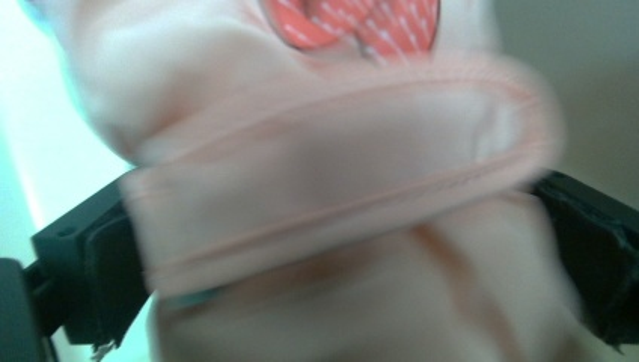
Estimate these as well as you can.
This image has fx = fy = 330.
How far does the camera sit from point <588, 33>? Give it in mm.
about 145 mm
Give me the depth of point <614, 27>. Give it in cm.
about 14.5 cm
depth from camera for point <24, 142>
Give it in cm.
about 15.3 cm
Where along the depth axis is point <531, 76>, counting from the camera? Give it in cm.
about 14.4 cm
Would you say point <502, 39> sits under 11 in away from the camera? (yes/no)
yes
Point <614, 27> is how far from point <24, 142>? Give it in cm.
about 27.5 cm
